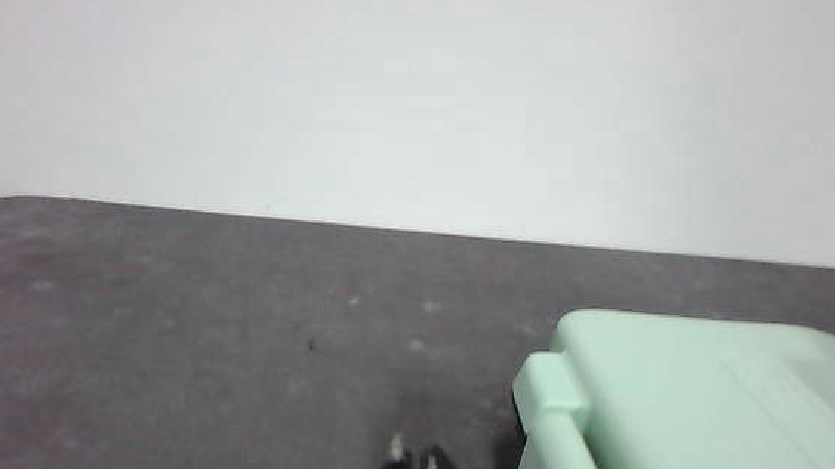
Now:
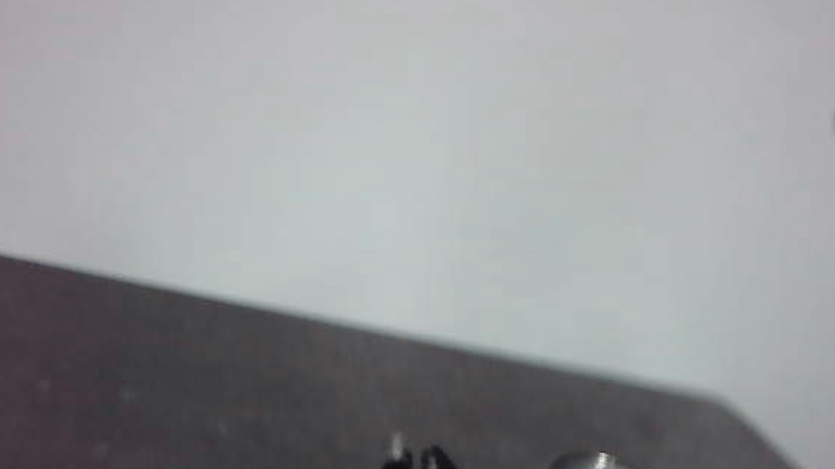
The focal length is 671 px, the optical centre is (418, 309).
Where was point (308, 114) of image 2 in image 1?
[560, 12]
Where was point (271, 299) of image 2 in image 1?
[547, 233]
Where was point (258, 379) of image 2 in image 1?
[552, 293]
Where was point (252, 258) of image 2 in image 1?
[522, 188]
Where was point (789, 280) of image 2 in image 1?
out of view
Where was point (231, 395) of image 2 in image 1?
[529, 306]
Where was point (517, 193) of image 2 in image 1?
[817, 52]
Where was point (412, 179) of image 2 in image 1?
[685, 62]
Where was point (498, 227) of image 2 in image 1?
[799, 100]
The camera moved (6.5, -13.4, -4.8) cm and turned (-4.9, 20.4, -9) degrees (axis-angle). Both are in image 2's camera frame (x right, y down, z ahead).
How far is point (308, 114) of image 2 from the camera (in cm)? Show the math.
In image 1: (560, 12)
Lens distortion: small
Without the rotation = (560, 12) rotated by (4.9, -20.4, 9) degrees = (370, -44)
Shift in y = -44 - 114 = -158 px
Pixels from centre = -44 - 309 = -353 px
Depth = (focal length × move down - pixels from centre × move ahead) / shift = (671 × (-13.4) - (-353) × (-4.8)) / (-158) = (-8991.4 - 1694.4) / (-158) = -10685.8 / (-158) = 67.6 cm
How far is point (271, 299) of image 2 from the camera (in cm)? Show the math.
In image 1: (547, 233)
Lens distortion: small
Without the rotation = (547, 233) rotated by (4.9, -20.4, 9) degrees = (322, 177)
Shift in y = 177 - 299 = -122 px
Pixels from centre = 177 - 309 = -132 px
Depth = (focal length × move down - pixels from centre × move ahead) / shift = (671 × (-13.4) - (-132) × (-4.8)) / (-122) = (-8991.4 - 633.6) / (-122) = -9625 / (-122) = 78.9 cm
